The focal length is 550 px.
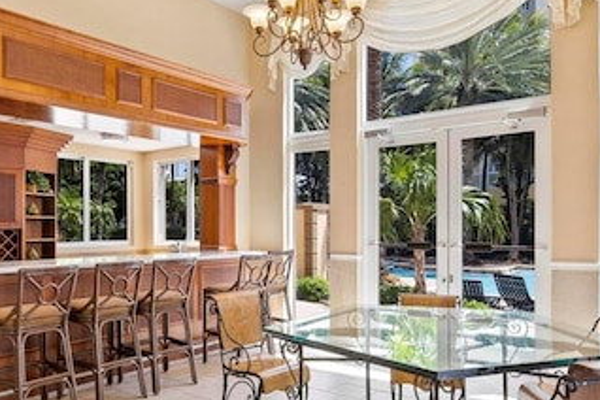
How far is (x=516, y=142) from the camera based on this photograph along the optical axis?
4.92 meters

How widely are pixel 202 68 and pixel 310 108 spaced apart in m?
1.26

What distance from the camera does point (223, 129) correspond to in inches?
222

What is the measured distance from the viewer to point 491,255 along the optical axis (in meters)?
4.96

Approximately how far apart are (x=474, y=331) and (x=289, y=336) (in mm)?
962

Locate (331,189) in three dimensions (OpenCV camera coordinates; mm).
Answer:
(305, -90, 5887)

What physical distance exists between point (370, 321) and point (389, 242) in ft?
8.20

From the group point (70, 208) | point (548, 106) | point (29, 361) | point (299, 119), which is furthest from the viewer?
point (70, 208)

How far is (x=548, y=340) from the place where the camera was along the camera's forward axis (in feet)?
8.71

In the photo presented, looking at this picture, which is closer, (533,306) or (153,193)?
(533,306)

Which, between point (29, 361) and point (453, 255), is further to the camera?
point (453, 255)

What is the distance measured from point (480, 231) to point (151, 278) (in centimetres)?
289

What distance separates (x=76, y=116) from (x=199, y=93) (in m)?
1.29

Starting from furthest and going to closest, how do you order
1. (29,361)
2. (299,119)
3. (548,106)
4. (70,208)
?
(70,208) → (299,119) → (548,106) → (29,361)

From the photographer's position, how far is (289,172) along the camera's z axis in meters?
6.33

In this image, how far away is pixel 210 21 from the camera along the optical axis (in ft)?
20.0

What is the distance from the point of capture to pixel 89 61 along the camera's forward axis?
14.6ft

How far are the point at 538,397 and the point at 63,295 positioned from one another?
3112mm

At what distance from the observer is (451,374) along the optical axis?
2.06m

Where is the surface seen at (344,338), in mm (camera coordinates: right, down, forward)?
(208, 683, 2672)

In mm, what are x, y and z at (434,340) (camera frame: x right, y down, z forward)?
(632, 677, 2644)

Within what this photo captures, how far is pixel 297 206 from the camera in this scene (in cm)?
639
